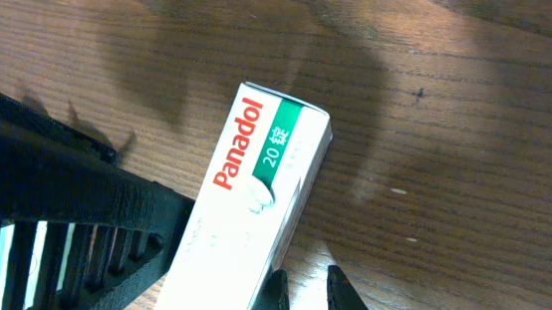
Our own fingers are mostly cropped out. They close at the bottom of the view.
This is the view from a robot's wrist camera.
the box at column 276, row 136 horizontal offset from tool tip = Left by 5 millimetres.
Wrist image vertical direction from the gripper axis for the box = Up.
